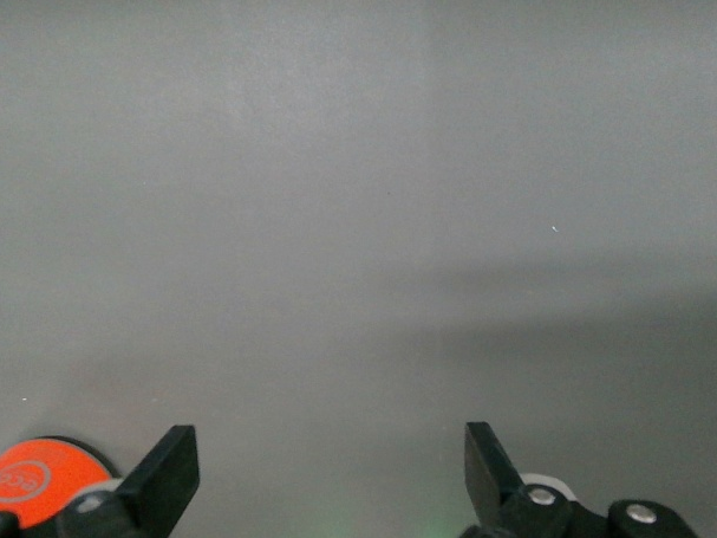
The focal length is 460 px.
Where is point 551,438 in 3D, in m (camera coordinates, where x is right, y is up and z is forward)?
(0.248, -0.217, 0.579)

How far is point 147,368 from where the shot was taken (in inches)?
23.61

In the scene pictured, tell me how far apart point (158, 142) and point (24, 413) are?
0.432 metres

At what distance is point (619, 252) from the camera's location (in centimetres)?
51.8

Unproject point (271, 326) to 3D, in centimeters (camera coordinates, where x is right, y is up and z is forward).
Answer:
(-10.9, -7.3, 57.2)

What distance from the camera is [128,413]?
0.619 meters

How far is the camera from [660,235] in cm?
51.0

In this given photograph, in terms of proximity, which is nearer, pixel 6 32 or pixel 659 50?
pixel 659 50

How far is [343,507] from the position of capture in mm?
628

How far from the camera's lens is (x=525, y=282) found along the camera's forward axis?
534mm

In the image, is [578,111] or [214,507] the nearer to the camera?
[578,111]

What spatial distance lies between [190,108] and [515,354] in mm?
477

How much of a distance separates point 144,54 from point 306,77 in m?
0.181

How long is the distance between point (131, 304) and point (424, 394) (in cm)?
38.9

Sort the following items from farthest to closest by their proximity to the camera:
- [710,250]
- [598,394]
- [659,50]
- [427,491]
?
[427,491]
[598,394]
[710,250]
[659,50]

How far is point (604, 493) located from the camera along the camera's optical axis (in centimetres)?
59.1

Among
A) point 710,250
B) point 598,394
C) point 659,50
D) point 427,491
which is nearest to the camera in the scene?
point 659,50

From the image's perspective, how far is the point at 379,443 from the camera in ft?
1.966

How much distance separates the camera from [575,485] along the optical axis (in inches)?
23.30

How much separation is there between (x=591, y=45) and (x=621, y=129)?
93 millimetres

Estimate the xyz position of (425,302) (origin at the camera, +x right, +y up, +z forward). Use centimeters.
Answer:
(8.1, -4.0, 54.9)

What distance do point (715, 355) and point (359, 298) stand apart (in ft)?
1.412
